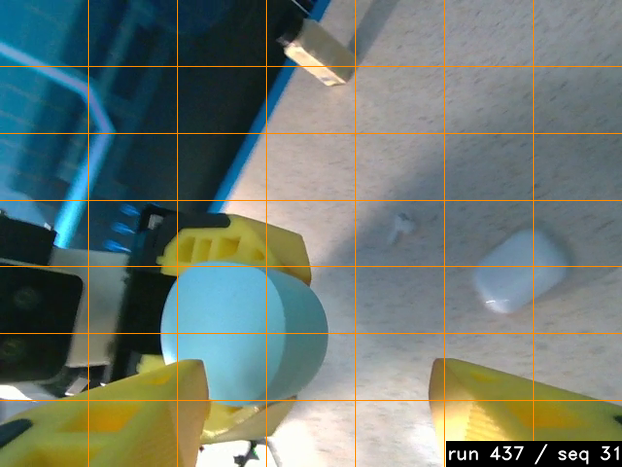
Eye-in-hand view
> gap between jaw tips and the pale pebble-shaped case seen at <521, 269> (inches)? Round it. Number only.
9
